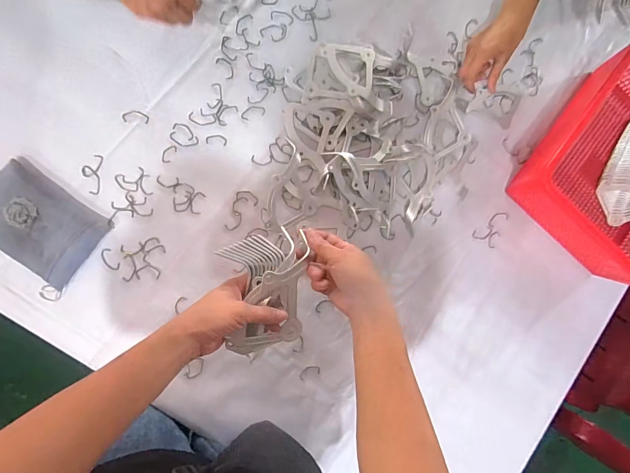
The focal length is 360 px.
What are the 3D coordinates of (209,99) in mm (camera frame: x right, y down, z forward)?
(-170, -220, 570)

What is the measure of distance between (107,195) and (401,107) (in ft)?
1.658

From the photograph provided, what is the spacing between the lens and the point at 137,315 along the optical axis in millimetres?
532

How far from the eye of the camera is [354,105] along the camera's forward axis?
582 mm

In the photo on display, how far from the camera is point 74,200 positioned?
0.499 metres

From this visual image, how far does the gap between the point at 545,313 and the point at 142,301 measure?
2.323 ft

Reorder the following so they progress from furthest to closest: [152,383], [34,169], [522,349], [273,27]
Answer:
[522,349] > [273,27] > [34,169] > [152,383]

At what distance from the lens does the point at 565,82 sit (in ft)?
2.283

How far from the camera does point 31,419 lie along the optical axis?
256mm

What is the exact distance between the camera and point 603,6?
0.562 metres

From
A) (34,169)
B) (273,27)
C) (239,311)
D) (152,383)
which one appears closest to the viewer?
(152,383)

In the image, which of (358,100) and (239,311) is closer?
(239,311)

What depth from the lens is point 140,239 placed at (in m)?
0.538

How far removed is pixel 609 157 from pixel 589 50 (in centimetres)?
20.9

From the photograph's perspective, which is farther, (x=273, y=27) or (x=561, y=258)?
(x=561, y=258)

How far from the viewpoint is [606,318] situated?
2.265ft

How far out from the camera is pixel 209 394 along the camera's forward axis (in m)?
0.548

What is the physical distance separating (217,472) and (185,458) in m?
0.046

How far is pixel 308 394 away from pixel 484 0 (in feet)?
2.507

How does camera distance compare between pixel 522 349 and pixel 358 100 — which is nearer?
pixel 358 100

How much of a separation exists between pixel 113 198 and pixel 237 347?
1.045 ft

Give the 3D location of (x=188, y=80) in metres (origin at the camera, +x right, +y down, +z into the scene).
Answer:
(-0.204, -0.250, 0.566)

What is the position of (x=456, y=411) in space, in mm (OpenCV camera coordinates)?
(249, 311, 637)
